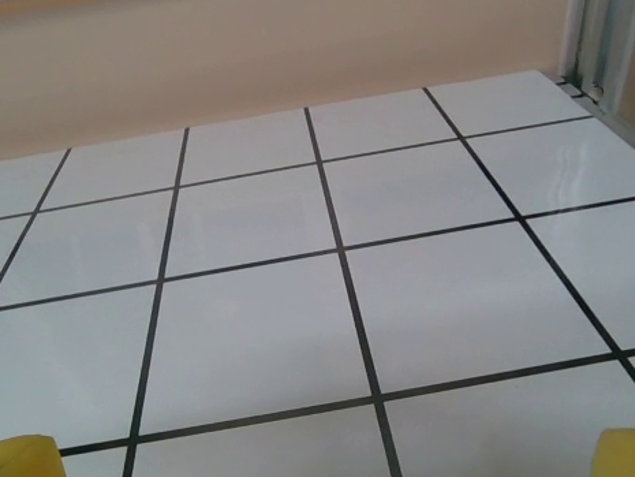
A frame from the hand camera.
Need the farther of point (89,219) and point (221,119) from the camera.
a) point (221,119)
b) point (89,219)
Answer: a)
What's the length of the vector from point (374,402) to point (171,187)?
a) 0.073 meters
b) 0.129 meters
c) 0.402 meters
d) 0.227 meters
Answer: d)
Quick one: depth of point (391,417)?
a) 0.112 meters
b) 0.206 meters
c) 0.061 meters
Answer: b)
Which is farther away in this picture, point (374,402) or point (171,187)?
a) point (171,187)
b) point (374,402)
Answer: a)
depth check: point (444,315) vs point (133,37), which is farther
a) point (133,37)
b) point (444,315)
Answer: a)
